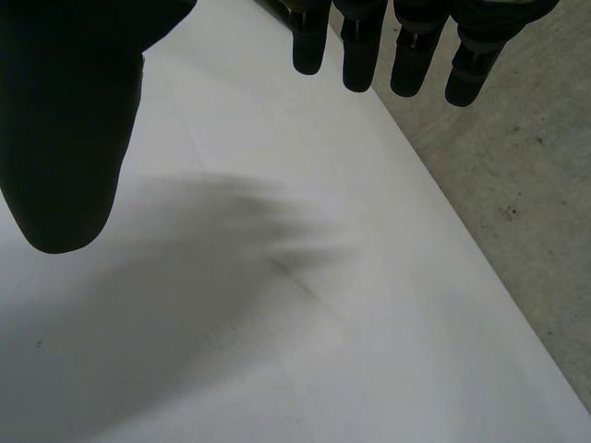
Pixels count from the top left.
Could you check which is nearer to the camera, the spot at pixel (x=202, y=281) or the spot at pixel (x=429, y=210)? Use a full sentence.
Of the spot at pixel (x=202, y=281) and the spot at pixel (x=429, y=210), the one in front from the camera's view is the spot at pixel (x=202, y=281).
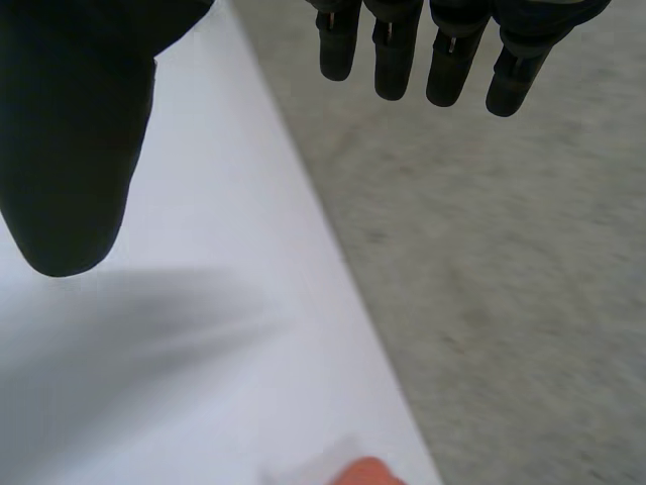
Could you check which is nearer to the camera, the spot at pixel (x=104, y=450) or the spot at pixel (x=536, y=272)? Use a full sentence.
Of the spot at pixel (x=104, y=450) and the spot at pixel (x=536, y=272), the one in front from the camera's view is the spot at pixel (x=104, y=450).
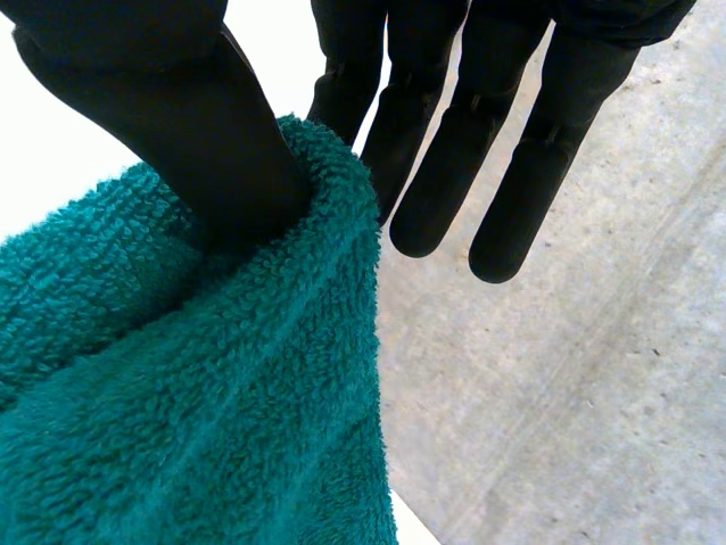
Could you check which is nearer to the camera, the spot at pixel (x=724, y=311) or the spot at pixel (x=496, y=512)? Use a full sentence.
Of the spot at pixel (x=724, y=311) and the spot at pixel (x=496, y=512), the one in front from the camera's view is the spot at pixel (x=724, y=311).
